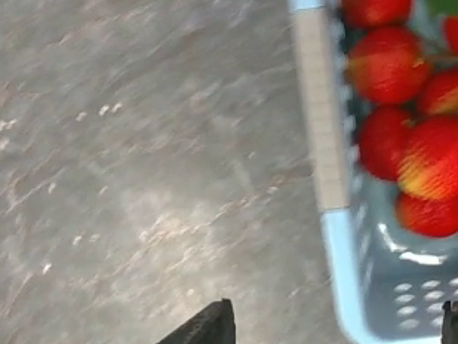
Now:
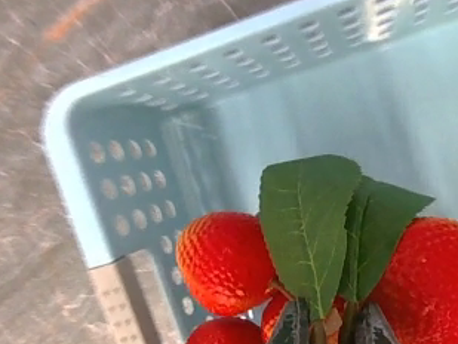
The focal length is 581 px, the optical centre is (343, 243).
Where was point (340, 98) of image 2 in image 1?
out of view
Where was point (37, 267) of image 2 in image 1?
[175, 53]
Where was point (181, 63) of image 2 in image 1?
out of view
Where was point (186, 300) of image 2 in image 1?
[345, 88]
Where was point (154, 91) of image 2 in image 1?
out of view
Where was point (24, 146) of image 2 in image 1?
out of view
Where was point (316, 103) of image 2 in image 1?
out of view
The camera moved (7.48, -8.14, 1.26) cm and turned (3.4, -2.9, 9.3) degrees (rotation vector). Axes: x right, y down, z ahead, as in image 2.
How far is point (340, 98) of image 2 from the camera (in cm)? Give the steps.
Same point in image 1: out of view, so can't triangulate
Estimated depth ≈ 27.8 cm
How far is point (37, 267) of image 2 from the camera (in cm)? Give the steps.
Same point in image 1: (175, 53)
Lens distortion: small
With the camera's turn undone = (175, 53) rotated by (-3.4, 2.9, -9.3) degrees = (184, 119)
Shift in y = 119 − 267 = -148 px
Pixels from centre = 119 − 243 = -124 px
Depth = (focal length × move down − pixels from centre × move ahead) ÷ shift = (581 × (-8.14) − (-124) × 1.26) ÷ (-148) = (-4729.34 − (-156.24)) ÷ (-148) = -4573.1 ÷ (-148) = 30.9 cm
